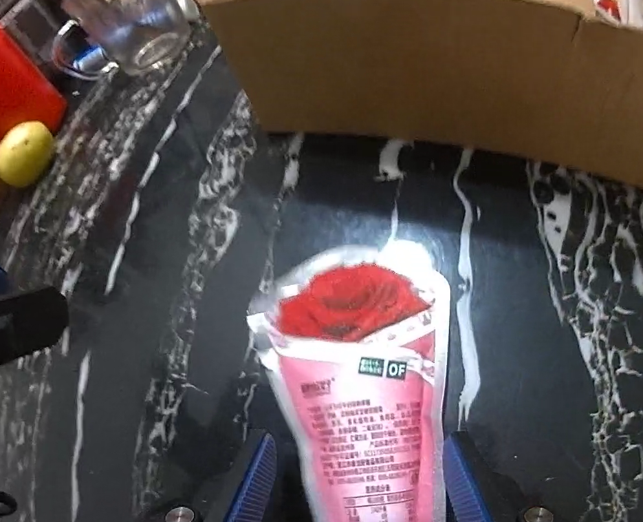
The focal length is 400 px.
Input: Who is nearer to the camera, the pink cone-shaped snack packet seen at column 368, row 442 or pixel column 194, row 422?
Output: the pink cone-shaped snack packet seen at column 368, row 442
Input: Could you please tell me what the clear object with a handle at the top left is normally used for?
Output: It is normally used for holding drinks.
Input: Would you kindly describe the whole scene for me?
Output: A pink packet with a red rose printed on it lies on a dark, white-veined marble-look surface, with blue and black gripper fingers at the bottom edge. A brown cardboard box stands at the top right. On the left are a clear glass mug, a yellow fruit, a red object and a black object that is partly out of view.
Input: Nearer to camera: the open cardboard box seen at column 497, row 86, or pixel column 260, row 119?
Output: the open cardboard box seen at column 497, row 86
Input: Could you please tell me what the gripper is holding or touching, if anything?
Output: The lower part of the pink packet is between the gripper's fingers, but it isn't clear whether they are touching it.
